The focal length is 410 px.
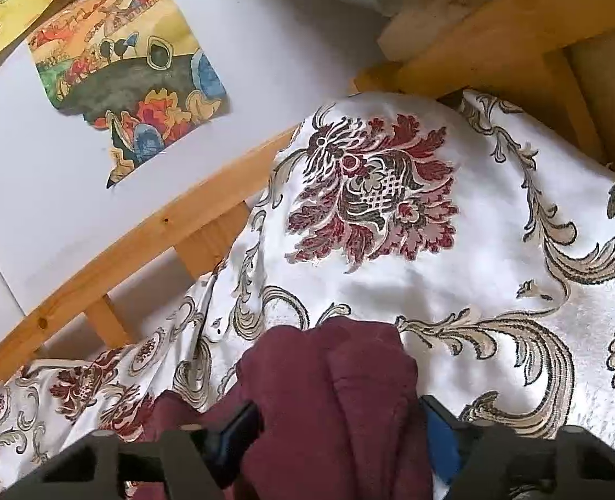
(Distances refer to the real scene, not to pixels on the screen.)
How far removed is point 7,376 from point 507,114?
848mm

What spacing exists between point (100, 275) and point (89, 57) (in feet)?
1.240

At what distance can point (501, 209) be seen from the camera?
0.250 meters

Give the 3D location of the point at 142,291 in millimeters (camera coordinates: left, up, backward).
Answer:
(258, -59, -601)

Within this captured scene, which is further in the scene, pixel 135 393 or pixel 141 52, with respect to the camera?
pixel 141 52

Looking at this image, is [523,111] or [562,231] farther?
[523,111]

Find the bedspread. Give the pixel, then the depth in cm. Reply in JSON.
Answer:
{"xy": [495, 260], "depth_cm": 22.8}

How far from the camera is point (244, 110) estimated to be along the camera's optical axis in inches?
24.04

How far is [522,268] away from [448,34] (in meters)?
0.248

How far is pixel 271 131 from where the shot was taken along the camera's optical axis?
0.617 m

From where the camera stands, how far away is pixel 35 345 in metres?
0.584

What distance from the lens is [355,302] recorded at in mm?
265

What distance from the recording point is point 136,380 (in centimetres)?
44.7

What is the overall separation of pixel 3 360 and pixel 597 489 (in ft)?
2.753

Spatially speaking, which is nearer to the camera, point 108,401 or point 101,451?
point 101,451

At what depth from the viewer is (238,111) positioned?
0.610 m

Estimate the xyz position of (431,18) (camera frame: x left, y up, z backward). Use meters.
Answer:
(-0.126, 0.256, -0.377)

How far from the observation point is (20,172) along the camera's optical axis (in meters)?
0.604

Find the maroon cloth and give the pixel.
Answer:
(335, 385)

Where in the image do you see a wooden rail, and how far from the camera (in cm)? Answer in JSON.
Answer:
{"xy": [112, 264], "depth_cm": 56.9}
